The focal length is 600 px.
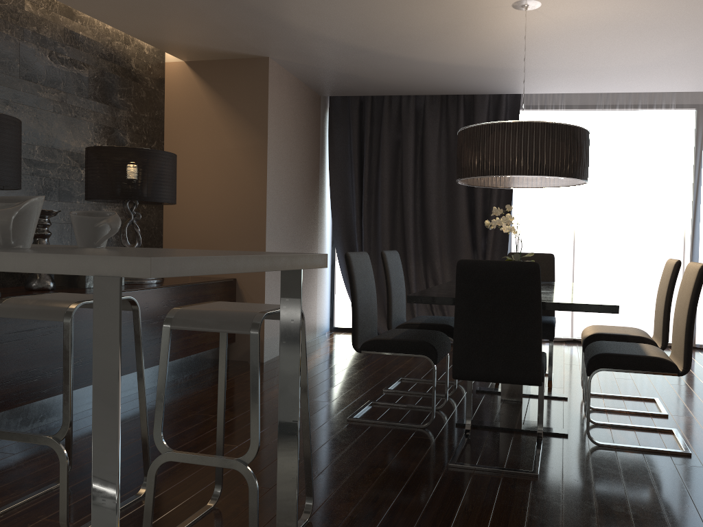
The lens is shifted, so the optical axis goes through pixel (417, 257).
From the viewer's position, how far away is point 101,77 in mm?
4447

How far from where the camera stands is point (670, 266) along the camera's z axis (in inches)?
150

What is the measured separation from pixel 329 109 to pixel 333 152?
46cm

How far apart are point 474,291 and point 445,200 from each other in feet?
12.2

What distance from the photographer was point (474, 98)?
20.4 feet

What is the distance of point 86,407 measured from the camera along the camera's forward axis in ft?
11.6

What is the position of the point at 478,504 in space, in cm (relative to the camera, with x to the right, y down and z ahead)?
(24, 98, 241)

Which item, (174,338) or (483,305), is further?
(174,338)

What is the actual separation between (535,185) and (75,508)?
3.01 metres

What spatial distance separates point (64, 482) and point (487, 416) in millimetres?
2270

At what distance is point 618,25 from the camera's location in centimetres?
401

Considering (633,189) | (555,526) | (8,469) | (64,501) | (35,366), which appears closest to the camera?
(64,501)

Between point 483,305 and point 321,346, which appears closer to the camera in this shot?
point 483,305

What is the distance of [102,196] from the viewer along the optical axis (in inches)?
159

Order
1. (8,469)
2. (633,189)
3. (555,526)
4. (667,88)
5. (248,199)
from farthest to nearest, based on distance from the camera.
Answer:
1. (633,189)
2. (667,88)
3. (248,199)
4. (8,469)
5. (555,526)

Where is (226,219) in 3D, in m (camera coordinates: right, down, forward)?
(-1.60, -0.31, 5.03)

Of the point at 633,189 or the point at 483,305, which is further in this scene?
the point at 633,189

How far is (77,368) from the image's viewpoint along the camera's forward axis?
3.40m

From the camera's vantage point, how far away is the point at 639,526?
2248 millimetres

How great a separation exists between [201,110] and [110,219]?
12.2 ft

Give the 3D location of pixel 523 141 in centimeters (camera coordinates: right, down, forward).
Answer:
(58, -64, 333)

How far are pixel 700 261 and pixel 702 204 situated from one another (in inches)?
22.7

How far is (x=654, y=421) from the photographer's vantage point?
3.60 m
